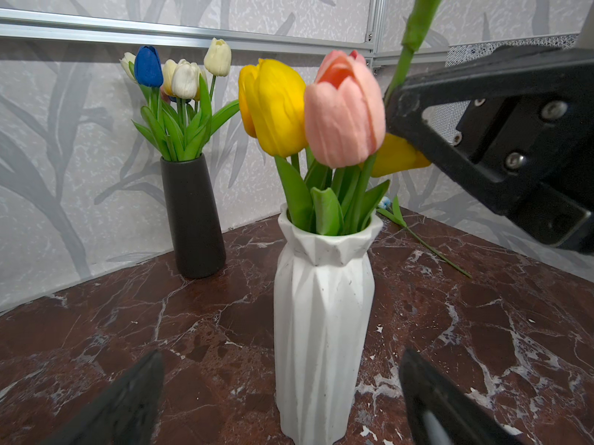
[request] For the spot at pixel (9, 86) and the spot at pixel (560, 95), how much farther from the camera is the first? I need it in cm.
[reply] Roughly 23.5 centimetres farther from the camera.
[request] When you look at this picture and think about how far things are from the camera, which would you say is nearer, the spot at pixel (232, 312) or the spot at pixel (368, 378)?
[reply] I'd say the spot at pixel (368, 378).
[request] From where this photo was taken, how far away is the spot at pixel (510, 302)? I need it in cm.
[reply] Its depth is about 45.2 centimetres.
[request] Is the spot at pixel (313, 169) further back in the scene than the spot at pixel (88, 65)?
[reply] No
